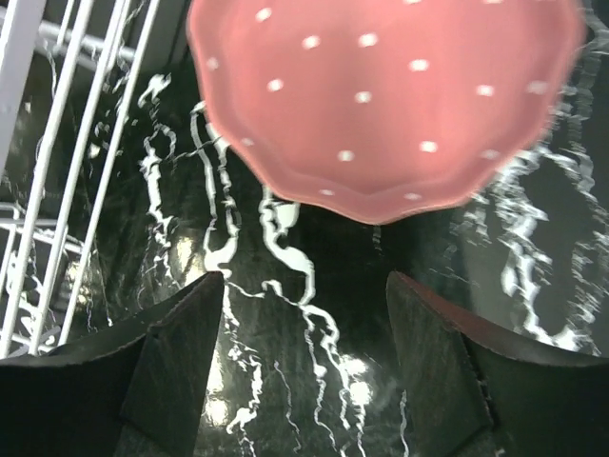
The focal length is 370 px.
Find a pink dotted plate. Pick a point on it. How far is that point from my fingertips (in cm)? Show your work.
Where the fingertips would meet: at (303, 281), depth ≈ 14.9 cm
Pink dotted plate: at (381, 95), depth ≈ 20.5 cm
Forward = object depth - fingertip depth = 20.5 - 14.9 = 5.6 cm
Right of the fingertips ≈ 4.2 cm
Down from the fingertips ≈ -9.5 cm
Total distance = √(forward² + right² + down²) = √(5.6² + 4.2² + (-9.5)²) = 11.8 cm
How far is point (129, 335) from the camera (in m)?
0.084
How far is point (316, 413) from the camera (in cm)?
23.1
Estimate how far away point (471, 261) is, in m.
0.219
